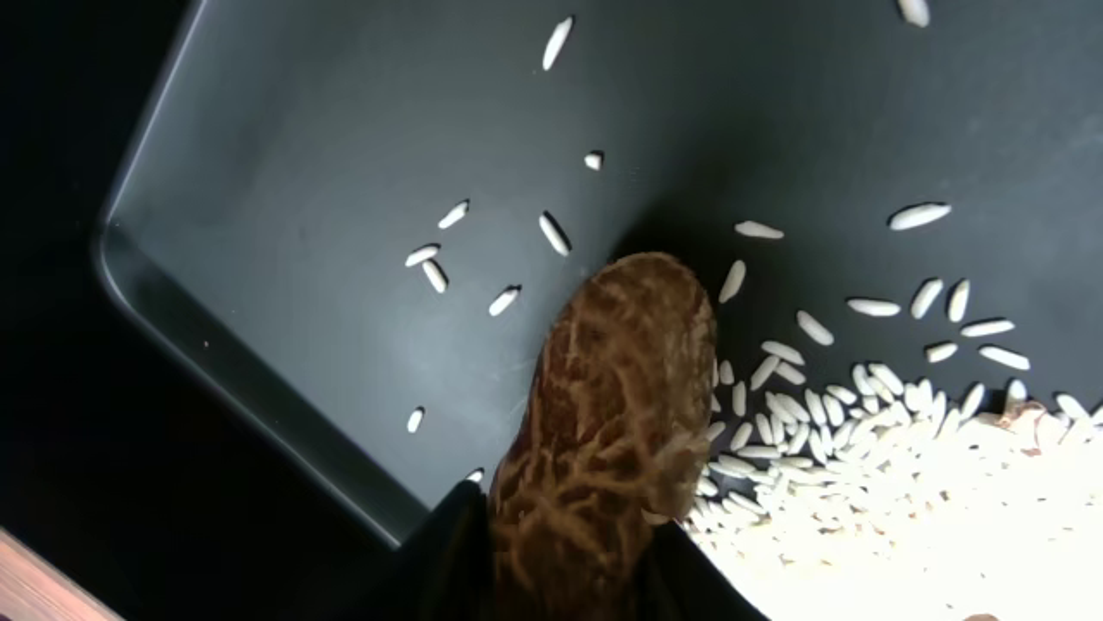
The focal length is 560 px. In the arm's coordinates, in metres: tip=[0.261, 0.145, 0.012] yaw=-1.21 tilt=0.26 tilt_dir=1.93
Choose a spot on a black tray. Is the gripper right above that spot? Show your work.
Black tray: pixel (802, 114)
Spot straight below the gripper: (570, 450)
Offset right in the picture ≈ 0.030 m
Offset up in the picture ≈ 0.063 m
Picture right, in the arm's axes = (cos(yaw), sin(yaw)) = (cos(-1.21), sin(-1.21)) = (0.353, -0.936)
Picture up, in the arm's axes = (-sin(yaw), cos(yaw)) = (0.936, 0.353)
Move = offset right × picture right + offset up × picture up = 0.030 × (0.353, -0.936) + 0.063 × (0.936, 0.353) = (0.070, -0.006) m
Goal = tip + move = (0.261, 0.145) + (0.070, -0.006) = (0.331, 0.139) m
Length of the move = √(0.070² + (-0.006)²) = 0.070 m
Lined up (within 0.02 m)? 0.070 ≥ 0.02, so no
